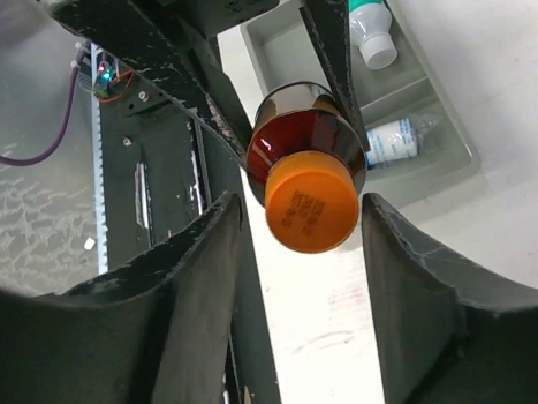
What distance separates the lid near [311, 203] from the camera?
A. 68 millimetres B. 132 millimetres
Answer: B
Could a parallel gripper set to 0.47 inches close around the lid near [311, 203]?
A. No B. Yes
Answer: A
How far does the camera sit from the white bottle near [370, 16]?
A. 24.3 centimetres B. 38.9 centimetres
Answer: B
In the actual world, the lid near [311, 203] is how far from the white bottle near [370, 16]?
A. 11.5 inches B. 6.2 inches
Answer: A
